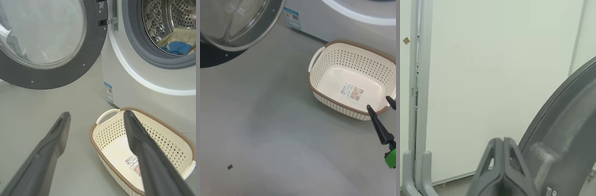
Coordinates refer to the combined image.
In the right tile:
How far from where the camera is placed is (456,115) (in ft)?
3.254

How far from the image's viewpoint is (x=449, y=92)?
944 mm

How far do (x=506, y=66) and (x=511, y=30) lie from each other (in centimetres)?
15.8

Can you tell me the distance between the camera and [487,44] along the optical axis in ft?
3.194

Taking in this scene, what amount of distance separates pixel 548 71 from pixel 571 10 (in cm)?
33.0

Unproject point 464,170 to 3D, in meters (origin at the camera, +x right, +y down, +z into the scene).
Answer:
(-0.167, 0.362, 1.107)

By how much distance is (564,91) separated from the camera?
251mm

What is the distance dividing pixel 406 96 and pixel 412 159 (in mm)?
277

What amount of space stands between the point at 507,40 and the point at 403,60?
17.57 inches

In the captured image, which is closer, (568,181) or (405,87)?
(568,181)

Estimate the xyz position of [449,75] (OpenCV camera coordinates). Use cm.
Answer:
(-19.6, -9.1, 92.4)

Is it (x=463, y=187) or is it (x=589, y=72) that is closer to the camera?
(x=589, y=72)

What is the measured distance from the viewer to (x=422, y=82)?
0.875 m

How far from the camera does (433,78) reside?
0.891 m

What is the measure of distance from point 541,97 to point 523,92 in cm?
13.7

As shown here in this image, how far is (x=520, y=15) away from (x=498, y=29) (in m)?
0.127

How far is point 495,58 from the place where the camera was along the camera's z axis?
1.014 metres

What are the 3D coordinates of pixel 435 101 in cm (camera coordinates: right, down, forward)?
(-25.3, 1.8, 92.4)

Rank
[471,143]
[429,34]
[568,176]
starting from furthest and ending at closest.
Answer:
1. [471,143]
2. [429,34]
3. [568,176]

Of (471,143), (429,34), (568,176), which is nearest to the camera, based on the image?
(568,176)

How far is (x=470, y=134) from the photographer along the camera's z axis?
1.063 meters

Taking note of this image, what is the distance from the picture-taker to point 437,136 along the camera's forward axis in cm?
97.1

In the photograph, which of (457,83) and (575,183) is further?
(457,83)
